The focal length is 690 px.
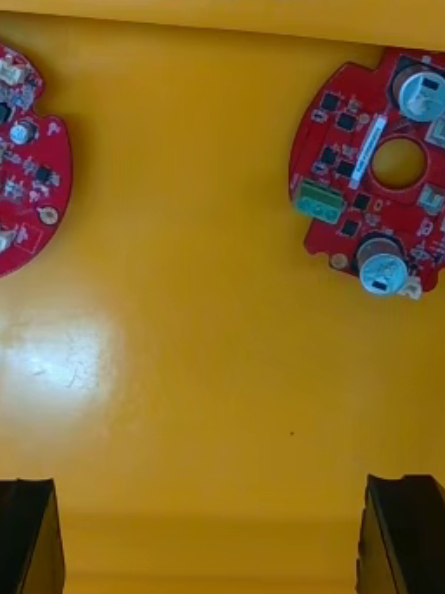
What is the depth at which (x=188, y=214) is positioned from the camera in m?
0.248

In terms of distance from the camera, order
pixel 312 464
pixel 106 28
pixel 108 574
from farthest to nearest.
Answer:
pixel 108 574, pixel 312 464, pixel 106 28

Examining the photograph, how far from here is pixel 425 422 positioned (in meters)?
0.307

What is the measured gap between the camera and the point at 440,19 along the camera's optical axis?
15.4 centimetres

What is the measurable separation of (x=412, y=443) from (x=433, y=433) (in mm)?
10

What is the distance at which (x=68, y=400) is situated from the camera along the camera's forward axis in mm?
290

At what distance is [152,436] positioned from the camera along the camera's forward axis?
0.303 meters

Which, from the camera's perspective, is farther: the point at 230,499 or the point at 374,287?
the point at 230,499

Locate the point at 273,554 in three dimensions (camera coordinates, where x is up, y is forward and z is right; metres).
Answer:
(-0.119, 0.345, 0.024)

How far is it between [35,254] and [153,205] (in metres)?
0.045

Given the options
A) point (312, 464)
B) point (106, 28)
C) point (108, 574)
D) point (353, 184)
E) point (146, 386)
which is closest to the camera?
point (106, 28)

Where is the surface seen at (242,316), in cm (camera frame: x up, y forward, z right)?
(-0.7, 27.3, 0.8)

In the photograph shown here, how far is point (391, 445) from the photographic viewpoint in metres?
0.313

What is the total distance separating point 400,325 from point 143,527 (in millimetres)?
150

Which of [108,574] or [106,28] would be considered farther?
[108,574]

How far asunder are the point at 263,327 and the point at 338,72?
10.5 centimetres

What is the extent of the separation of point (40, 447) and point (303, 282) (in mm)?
133

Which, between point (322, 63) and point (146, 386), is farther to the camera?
point (146, 386)

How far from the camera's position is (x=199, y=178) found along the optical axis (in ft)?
0.791

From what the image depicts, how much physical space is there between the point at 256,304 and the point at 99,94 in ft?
0.331

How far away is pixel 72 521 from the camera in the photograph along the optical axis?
0.326m

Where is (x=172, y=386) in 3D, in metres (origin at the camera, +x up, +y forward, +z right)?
(-0.035, 0.289, -0.020)

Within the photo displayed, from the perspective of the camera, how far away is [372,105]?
22.5 centimetres
